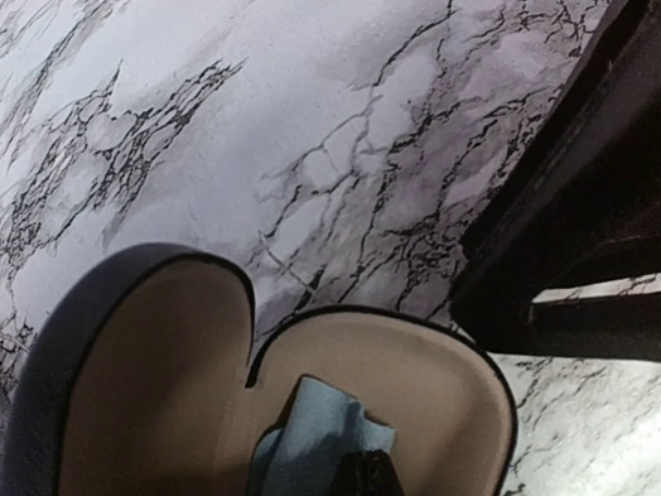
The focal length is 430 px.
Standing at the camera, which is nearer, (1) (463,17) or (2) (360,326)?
(2) (360,326)

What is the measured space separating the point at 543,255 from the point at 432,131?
0.202ft

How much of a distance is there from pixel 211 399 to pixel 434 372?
1.86 inches

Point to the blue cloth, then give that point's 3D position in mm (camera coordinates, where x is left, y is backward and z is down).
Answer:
(317, 429), at (3, -90, 41)

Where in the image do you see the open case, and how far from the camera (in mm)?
[449,360], 84 mm

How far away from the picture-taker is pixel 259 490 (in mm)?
89

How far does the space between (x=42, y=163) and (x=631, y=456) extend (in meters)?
0.225

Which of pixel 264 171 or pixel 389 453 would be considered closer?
pixel 389 453

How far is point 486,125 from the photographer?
10.7cm

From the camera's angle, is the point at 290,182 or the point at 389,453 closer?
the point at 389,453

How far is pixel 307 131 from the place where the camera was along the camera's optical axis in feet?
0.390

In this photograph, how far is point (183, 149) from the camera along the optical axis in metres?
0.129

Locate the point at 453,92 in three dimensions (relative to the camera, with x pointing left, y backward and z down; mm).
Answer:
(-34, -111, -44)

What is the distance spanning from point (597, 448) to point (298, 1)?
0.535 feet

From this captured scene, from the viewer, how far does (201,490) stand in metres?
0.078

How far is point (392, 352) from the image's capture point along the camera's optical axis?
0.290 ft

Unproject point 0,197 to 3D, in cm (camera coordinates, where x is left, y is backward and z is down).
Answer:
(14.9, -15.2, -2.2)

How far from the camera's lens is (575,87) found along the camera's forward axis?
58mm

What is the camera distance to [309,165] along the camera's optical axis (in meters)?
0.117
